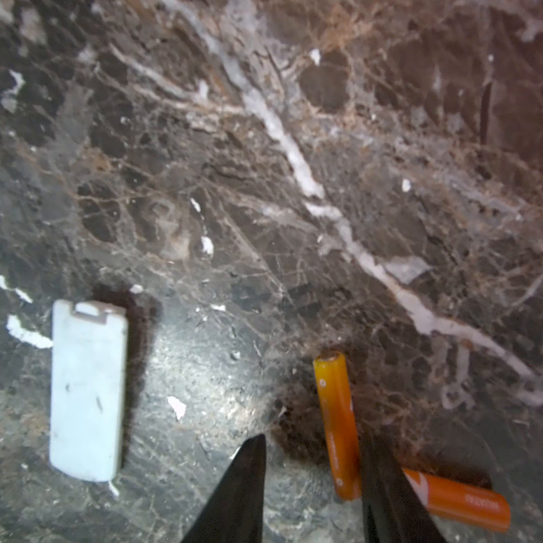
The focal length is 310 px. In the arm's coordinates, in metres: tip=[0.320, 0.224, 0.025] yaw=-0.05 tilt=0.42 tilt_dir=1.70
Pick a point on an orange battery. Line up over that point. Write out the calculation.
Orange battery: pixel (331, 368)
Going straight down, the gripper lands at: (310, 434)
Offset right in the image ~ 0.007 m
Offset up in the image ~ 0.024 m
Image right, in the arm's axes = (cos(yaw), sin(yaw)) = (cos(-0.05), sin(-0.05)) = (0.999, -0.050)
Image up, in the arm's axes = (-sin(yaw), cos(yaw)) = (0.050, 0.999)
Move = offset right * image right + offset up * image up = 0.007 * (0.999, -0.050) + 0.024 * (0.050, 0.999) = (0.008, 0.024) m
Target = tip + move = (0.320, 0.224) + (0.008, 0.024) = (0.328, 0.248) m
Length of the move = sqrt(0.008**2 + 0.024**2) = 0.025 m
Lined up before the move (within 0.02 m)? 0.025 >= 0.02, so no
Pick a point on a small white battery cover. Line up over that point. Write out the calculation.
Small white battery cover: pixel (89, 325)
Going straight down, the gripper lands at: (310, 434)
Offset right in the image ~ -0.070 m
Offset up in the image ~ 0.037 m
Image right, in the arm's axes = (cos(yaw), sin(yaw)) = (cos(-0.05), sin(-0.05)) = (0.999, -0.050)
Image up, in the arm's axes = (-sin(yaw), cos(yaw)) = (0.050, 0.999)
Move = offset right * image right + offset up * image up = -0.070 * (0.999, -0.050) + 0.037 * (0.050, 0.999) = (-0.068, 0.040) m
Target = tip + move = (0.320, 0.224) + (-0.068, 0.040) = (0.252, 0.264) m
Length of the move = sqrt((-0.068)**2 + 0.040**2) = 0.079 m
Lined up before the move (within 0.02 m)? 0.079 >= 0.02, so no
